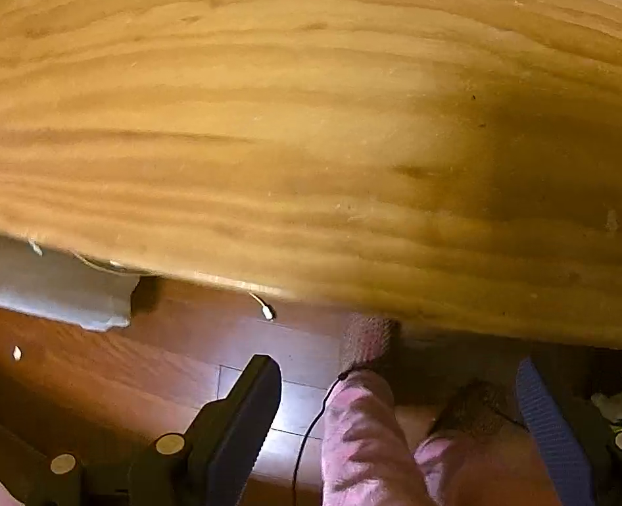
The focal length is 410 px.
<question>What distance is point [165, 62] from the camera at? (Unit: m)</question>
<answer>Roughly 0.183 meters.</answer>
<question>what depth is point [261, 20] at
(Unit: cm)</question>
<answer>Roughly 17.8 centimeters.</answer>
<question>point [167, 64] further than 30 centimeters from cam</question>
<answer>No.</answer>
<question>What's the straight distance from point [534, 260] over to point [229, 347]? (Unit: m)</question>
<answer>Roughly 0.834 meters.</answer>
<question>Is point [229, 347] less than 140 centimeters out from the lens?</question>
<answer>Yes.</answer>
